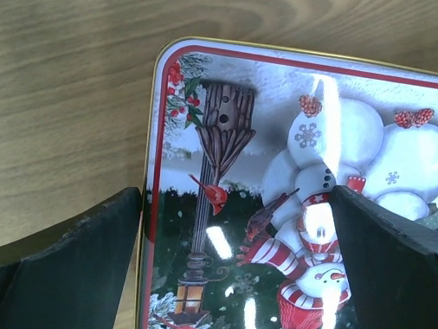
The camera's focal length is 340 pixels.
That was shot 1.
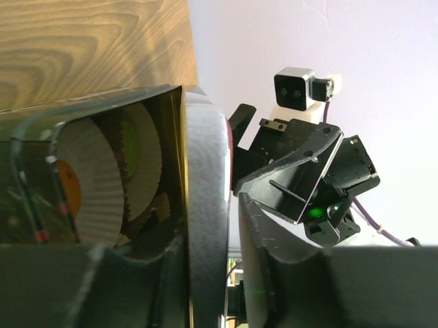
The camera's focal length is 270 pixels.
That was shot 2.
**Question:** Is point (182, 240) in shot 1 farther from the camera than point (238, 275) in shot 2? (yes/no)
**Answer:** No.

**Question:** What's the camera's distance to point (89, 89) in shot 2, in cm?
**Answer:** 18.6

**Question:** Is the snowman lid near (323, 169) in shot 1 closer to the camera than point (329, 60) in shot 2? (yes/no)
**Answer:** Yes.

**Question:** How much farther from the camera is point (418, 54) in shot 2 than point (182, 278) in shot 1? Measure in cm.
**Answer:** 40.2

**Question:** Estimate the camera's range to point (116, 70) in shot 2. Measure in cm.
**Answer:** 22.4

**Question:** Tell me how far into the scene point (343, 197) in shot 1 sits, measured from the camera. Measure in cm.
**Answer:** 13.1

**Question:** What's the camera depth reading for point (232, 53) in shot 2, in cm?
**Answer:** 57.9

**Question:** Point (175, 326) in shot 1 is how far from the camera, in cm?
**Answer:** 16.0

